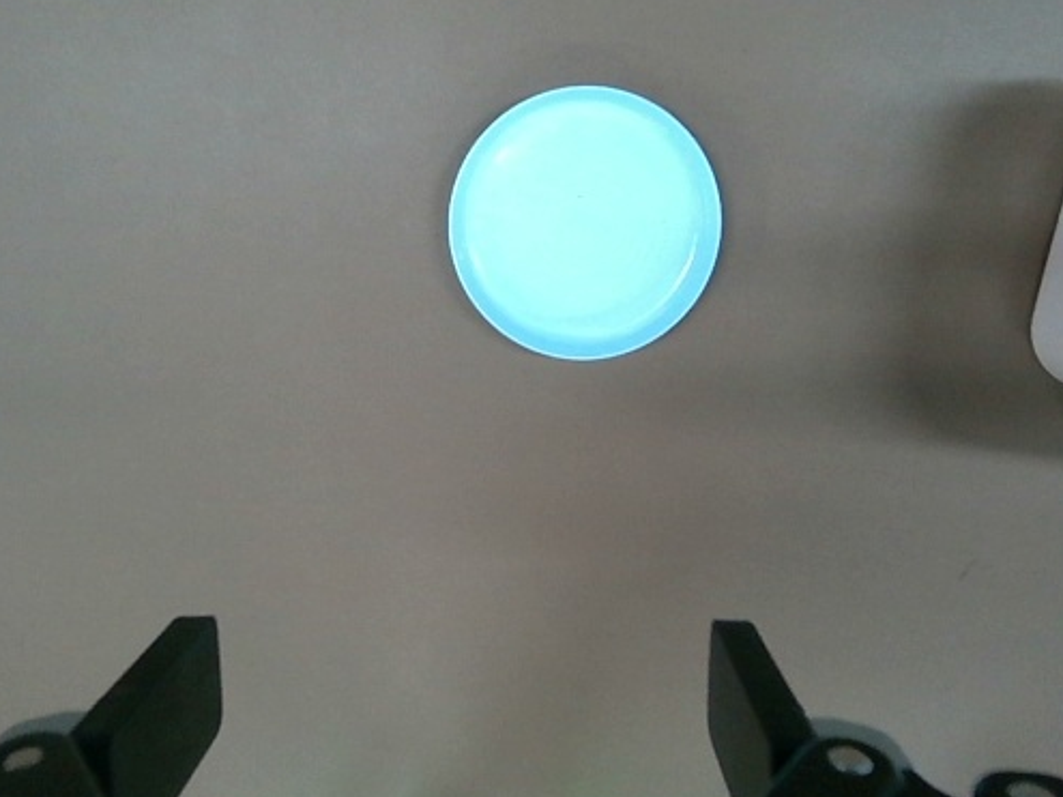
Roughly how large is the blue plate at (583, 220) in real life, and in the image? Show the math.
Real span ≈ 18.5 cm
Edge pixels: (585, 87), (585, 359)
Span in the image = 359 − 87 = 272 px
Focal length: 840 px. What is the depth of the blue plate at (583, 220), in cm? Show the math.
Depth = focal length × real span / span in the image = 840 × 18.5 / 272 = 57.1 cm
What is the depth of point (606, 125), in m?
0.563
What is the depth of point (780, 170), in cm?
57.0
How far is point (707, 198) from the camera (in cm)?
56.3
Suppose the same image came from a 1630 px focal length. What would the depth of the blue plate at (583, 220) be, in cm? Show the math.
Depth = focal length × real span / span in the image = 1630 × 18.5 / 272 = 110.9 cm
